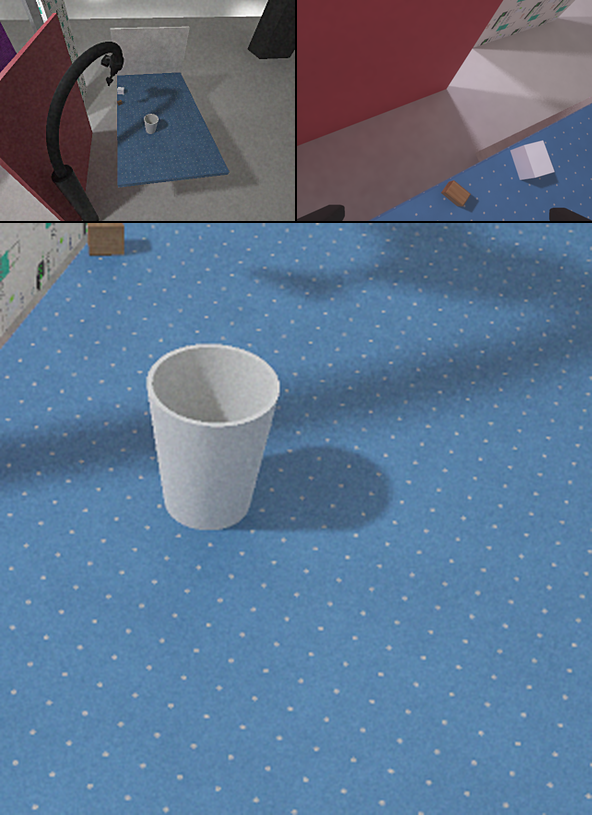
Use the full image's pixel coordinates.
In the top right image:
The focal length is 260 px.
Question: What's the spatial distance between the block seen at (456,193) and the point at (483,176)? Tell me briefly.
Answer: About 6.1 cm apart.

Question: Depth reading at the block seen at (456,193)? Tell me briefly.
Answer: It's roughly 32.0 cm from the lens.

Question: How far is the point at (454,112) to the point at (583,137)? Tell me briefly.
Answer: My estimate is 74.5 cm.

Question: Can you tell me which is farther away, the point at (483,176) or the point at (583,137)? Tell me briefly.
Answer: My answer is the point at (583,137).

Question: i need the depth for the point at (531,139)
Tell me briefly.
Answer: It's 40.4 cm away.

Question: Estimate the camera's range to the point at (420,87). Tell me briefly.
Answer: It's 98.4 cm away.

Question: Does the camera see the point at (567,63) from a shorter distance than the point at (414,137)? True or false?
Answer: false

